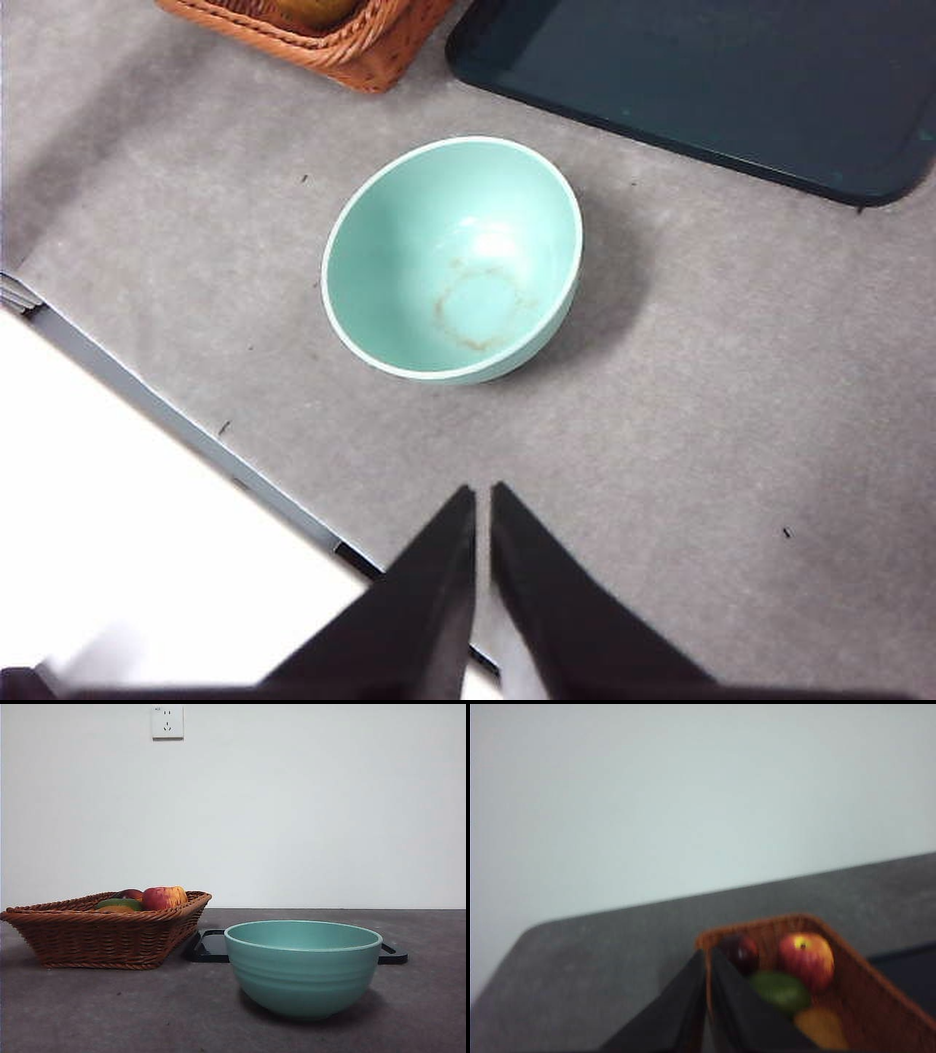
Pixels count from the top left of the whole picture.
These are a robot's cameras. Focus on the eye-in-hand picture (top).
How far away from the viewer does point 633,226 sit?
1.079ft

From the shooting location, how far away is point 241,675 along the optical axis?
30.3cm

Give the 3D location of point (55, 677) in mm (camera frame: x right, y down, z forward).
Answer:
(-211, 165, 328)

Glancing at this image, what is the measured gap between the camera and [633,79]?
35.7 cm

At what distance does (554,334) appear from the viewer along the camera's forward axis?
0.320 metres

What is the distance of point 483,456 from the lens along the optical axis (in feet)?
1.008

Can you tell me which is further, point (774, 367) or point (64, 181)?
point (64, 181)

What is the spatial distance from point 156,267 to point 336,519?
20.9cm

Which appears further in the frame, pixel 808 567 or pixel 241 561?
pixel 241 561

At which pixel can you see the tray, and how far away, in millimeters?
(715, 79), 342 millimeters

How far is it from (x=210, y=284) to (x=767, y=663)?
342 mm

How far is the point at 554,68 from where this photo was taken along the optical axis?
1.233ft

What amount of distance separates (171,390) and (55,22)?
389 millimetres

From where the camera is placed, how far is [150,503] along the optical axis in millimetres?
350

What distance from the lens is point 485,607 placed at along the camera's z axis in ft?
0.924

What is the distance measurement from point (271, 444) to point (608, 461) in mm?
171

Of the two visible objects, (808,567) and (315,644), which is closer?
(315,644)

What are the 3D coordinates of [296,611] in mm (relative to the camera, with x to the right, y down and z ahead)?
(-85, 123, 307)
